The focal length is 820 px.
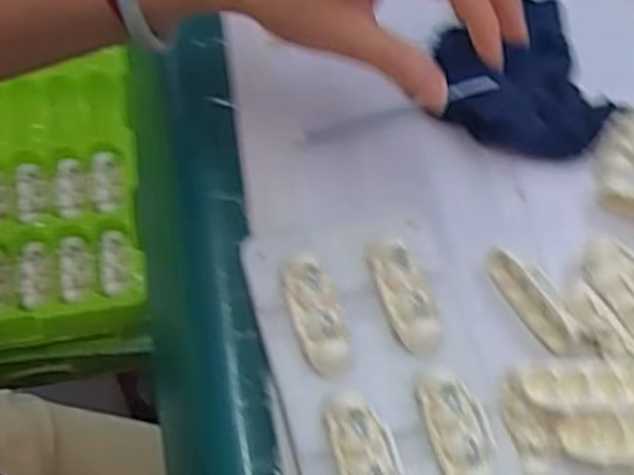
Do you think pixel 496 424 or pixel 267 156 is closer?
pixel 496 424

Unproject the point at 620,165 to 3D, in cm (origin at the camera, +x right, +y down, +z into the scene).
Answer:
(17.7, -4.2, 47.5)

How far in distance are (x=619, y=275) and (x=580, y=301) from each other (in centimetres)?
2.5

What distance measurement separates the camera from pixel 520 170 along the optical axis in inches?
18.88

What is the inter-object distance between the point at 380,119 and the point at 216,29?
11.1 centimetres

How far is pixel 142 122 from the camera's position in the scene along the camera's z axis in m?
0.723

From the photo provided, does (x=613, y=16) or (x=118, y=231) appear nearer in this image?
(x=613, y=16)

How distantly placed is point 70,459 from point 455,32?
1.207 feet

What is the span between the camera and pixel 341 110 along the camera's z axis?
1.578 ft

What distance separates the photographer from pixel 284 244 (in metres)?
0.419

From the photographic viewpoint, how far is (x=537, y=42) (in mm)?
512

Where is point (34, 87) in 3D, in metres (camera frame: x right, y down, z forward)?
(-0.250, -0.132, 0.732)

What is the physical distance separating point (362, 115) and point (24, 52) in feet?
0.619

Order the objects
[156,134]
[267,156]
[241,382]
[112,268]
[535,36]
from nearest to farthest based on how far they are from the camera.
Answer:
[241,382] < [267,156] < [535,36] < [112,268] < [156,134]

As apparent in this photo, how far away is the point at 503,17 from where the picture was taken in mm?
392

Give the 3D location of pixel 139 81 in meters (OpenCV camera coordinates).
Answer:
(-0.157, -0.138, 0.730)

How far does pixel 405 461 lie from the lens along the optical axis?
1.222 feet

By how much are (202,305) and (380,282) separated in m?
0.115

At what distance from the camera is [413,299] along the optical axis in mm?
400

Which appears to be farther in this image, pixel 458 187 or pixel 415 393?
pixel 458 187

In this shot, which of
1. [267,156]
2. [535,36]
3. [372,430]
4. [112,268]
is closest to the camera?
[372,430]

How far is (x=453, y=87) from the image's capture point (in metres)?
0.492

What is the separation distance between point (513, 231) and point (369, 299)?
0.107 metres
